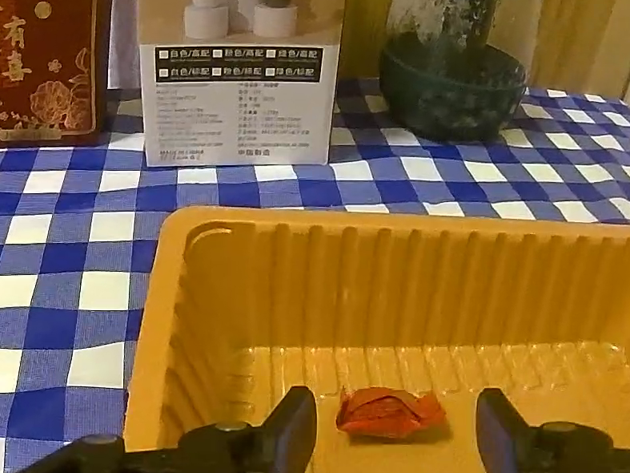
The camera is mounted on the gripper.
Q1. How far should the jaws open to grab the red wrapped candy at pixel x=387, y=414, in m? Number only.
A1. 0.023

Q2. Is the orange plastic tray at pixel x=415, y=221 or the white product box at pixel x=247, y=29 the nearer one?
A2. orange plastic tray

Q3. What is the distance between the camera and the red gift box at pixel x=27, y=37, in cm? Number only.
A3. 32.9

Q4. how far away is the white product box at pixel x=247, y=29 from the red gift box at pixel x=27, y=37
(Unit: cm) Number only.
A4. 15.7

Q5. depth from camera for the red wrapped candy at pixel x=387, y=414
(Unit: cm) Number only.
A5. 24.8

